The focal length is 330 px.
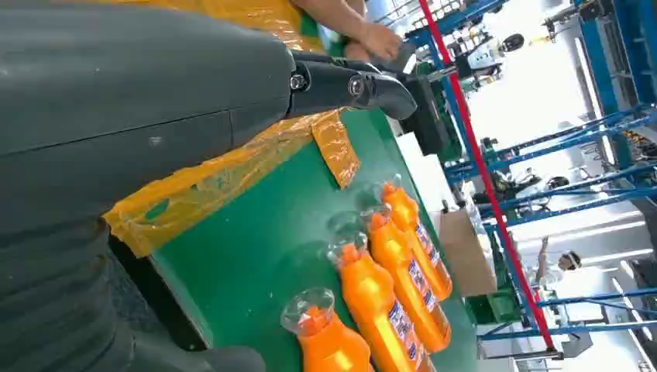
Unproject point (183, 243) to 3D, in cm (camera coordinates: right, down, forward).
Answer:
(-13.2, 4.5, 28.8)

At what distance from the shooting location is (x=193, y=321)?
27.3 cm

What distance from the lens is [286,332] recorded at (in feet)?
1.181

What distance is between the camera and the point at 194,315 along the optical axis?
0.276 meters

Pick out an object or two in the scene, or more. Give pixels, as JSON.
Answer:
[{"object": "yellow plastic sheet", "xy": [194, 187]}]

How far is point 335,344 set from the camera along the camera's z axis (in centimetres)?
34.5

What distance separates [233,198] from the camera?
355 mm

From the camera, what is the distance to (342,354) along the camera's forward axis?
13.50 inches

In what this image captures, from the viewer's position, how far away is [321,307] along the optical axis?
0.355m

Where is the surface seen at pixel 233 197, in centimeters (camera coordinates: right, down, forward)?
(-10.9, 0.7, 35.6)

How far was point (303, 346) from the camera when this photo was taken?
0.349 m
